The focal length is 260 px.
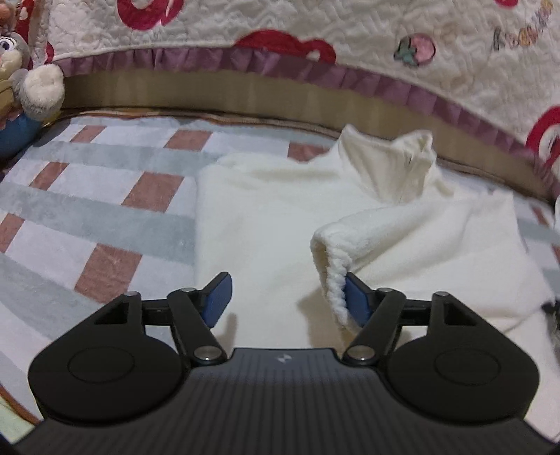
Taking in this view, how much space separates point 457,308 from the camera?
0.077 meters

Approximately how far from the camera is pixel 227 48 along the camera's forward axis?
1.262 feet

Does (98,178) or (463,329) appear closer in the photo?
(463,329)

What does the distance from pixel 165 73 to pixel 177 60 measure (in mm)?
112

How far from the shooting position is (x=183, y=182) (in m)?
0.343

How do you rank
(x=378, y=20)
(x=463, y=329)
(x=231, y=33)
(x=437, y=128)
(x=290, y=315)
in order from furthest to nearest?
(x=437, y=128) > (x=231, y=33) > (x=378, y=20) > (x=290, y=315) > (x=463, y=329)

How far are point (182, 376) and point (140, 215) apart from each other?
0.291 meters

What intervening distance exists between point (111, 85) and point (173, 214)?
437 millimetres

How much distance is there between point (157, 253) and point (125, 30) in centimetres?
47.3

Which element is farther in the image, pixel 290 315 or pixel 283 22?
pixel 283 22

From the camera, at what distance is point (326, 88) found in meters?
0.437

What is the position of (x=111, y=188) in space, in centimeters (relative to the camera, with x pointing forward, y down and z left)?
(31.9, -4.3, 24.9)

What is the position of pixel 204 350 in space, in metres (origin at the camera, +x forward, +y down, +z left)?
(0.062, 0.036, 0.021)

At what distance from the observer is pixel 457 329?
61 mm

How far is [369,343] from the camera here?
6.5 cm

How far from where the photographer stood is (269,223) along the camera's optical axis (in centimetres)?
28.2

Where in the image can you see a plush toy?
(25, 88)

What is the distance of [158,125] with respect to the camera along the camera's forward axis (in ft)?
1.450
